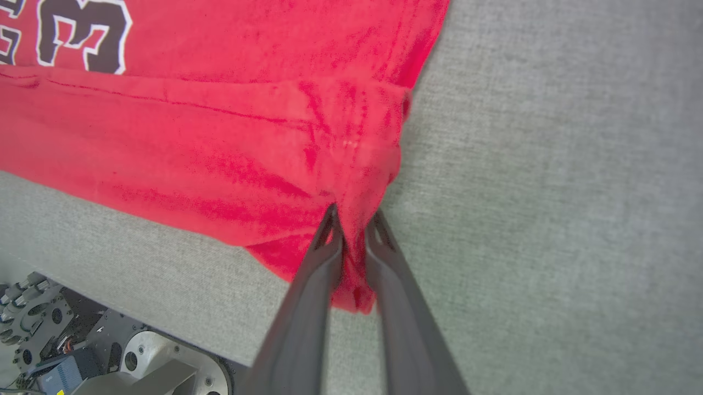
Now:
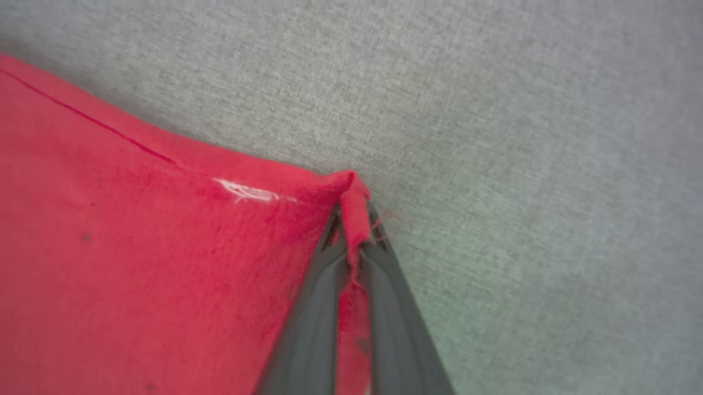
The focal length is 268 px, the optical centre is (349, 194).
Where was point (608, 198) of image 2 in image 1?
out of view
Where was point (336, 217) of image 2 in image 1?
moved
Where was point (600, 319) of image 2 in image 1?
out of view
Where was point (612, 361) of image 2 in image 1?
out of view
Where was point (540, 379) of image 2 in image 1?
out of view
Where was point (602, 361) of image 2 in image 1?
out of view
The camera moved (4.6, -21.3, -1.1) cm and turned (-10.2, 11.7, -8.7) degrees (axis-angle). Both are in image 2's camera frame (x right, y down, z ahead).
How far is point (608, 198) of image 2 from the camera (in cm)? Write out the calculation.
Match in image 1: out of view, so can't triangulate
Depth by eye ~ 10.2 cm
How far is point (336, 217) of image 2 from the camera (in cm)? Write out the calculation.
Match in image 1: it moved, so can't triangulate
Depth by eye ~ 9.1 cm
